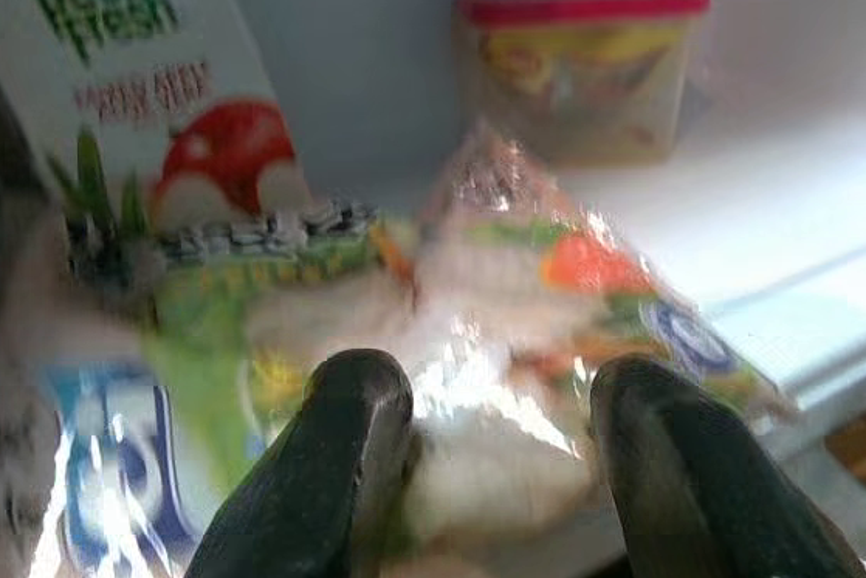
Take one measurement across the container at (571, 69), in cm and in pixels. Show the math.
Physical size ≈ 9.6 cm
Endpoints: (464, 76), (685, 62)
Size in pixels = √((685 − 464)² + (76 − 62)²) = 221 px
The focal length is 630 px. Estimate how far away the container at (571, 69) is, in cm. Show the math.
Distance from the camera = focal length × physical size / size in pixels = 630 × 9.6 / 221 = 27.4 cm
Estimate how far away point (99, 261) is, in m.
0.167
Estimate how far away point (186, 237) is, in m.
0.180
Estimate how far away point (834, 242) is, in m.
0.217
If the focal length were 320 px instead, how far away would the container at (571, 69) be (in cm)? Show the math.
Distance from the camera = focal length × physical size / size in pixels = 320 × 9.6 / 221 = 13.9 cm
